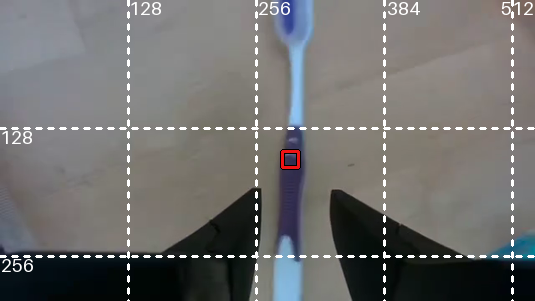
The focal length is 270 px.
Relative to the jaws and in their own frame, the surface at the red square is zero centimetres left, one centimetre up and two centimetres forward.
